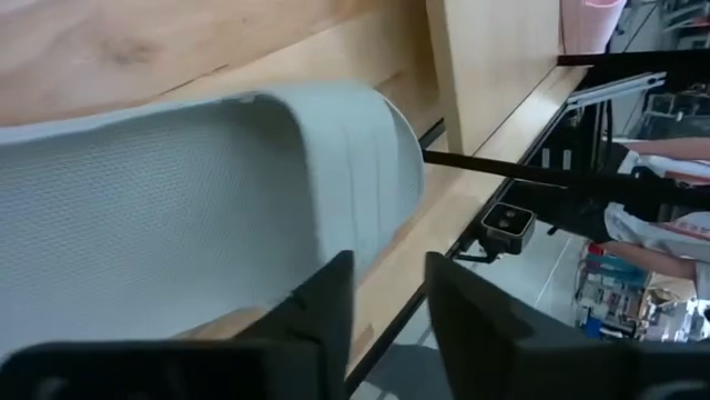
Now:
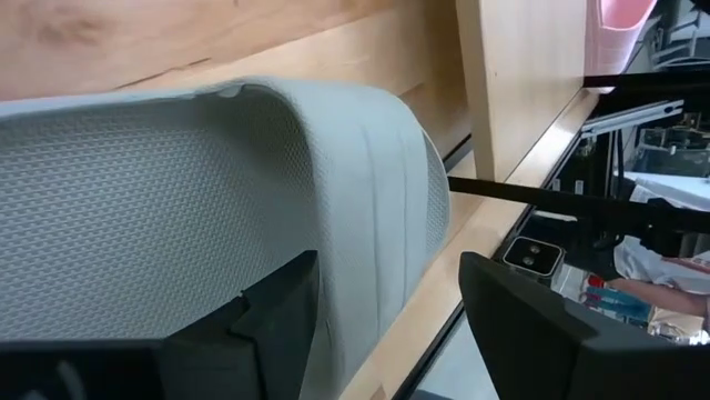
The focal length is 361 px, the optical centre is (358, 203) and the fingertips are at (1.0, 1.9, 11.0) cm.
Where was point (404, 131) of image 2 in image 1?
[377, 123]
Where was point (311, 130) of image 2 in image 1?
[304, 130]
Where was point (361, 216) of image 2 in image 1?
[341, 196]
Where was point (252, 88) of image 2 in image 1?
[263, 97]
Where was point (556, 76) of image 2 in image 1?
[525, 59]
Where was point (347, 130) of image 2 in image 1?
[332, 128]
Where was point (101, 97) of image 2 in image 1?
[157, 106]
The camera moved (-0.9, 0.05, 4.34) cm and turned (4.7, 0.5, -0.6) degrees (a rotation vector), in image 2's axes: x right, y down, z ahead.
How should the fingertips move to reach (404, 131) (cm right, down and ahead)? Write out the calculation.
Same point in image 1: (377, 123)
Lens distortion: small
Corrected for the turn = (377, 123) rotated by (-4.7, -0.5, 0.6) degrees = (374, 154)
Shift in x = 374 - 404 = -30 px
Pixels from centre = 374 - 358 = 16 px
Depth = (focal length × move right - pixels from centre × move ahead) / shift = (361 × (-0.9) - 16 × 4.34) / (-30) = (-324.9 - 69.44) / (-30) = -394.34 / (-30) = 13.1 cm
Right of the camera = (x - centre x) × depth / focal length = (404 - 358) × 13.1 / 361 = 1.7 cm
Down from the camera = (y - centre y) × depth / focal length = (131 - 203) × 13.1 / 361 = -2.6 cm
From the fingertips = (right, down, depth) - fingertips = (1.7, -2.6, 13.1) - (1.0, 1.9, 11.0) = (0.7, -4.5, 2.1) cm
Would closing now pinch that exact spot? no
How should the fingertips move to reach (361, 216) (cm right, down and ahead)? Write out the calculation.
Same point in image 1: (341, 196)
Lens distortion: small
Corrected for the turn = (341, 196) rotated by (-4.7, -0.5, 0.6) degrees = (338, 225)
Shift in x = 338 - 361 = -23 px
Pixels from centre = 338 - 358 = -20 px
Depth = (focal length × move right - pixels from centre × move ahead) / shift = (361 × (-0.9) - (-20) × 4.34) / (-23) = (-324.9 - (-86.8)) / (-23) = -238.1 / (-23) = 10.4 cm
Right of the camera = (x - centre x) × depth / focal length = (361 - 358) × 10.4 / 361 = 0.1 cm
Down from the camera = (y - centre y) × depth / focal length = (216 - 203) × 10.4 / 361 = 0.4 cm
From the fingertips = (right, down, depth) - fingertips = (0.1, 0.4, 10.4) - (1.0, 1.9, 11.0) = (-0.9, -1.5, -0.6) cm
Would closing now pinch that exact spot? maybe
